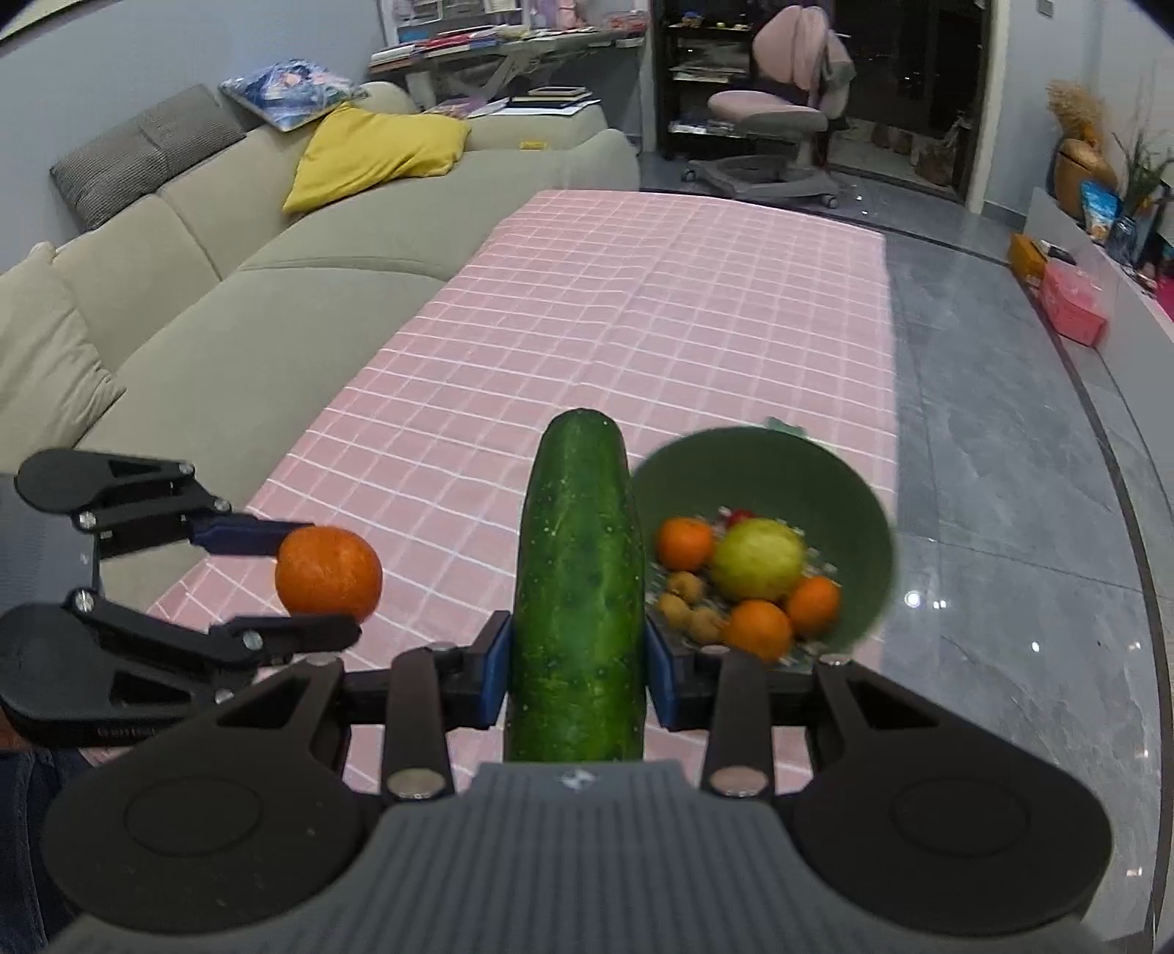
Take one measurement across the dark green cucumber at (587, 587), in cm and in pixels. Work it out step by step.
Real size ≈ 3.1 cm
Edge pixels: (515, 583), (643, 591)
Size in the image = √((643 - 515)² + (591 - 583)²) = 128 px
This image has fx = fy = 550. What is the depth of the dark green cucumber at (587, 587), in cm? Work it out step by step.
Distance = focal length × real size / size in the image = 550 × 3.1 / 128 = 13.3 cm
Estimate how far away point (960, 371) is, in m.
1.195
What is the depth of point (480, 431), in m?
0.552
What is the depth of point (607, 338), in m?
0.639
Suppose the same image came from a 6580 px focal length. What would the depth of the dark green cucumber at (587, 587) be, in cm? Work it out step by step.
Distance = focal length × real size / size in the image = 6580 × 3.1 / 128 = 159.4 cm
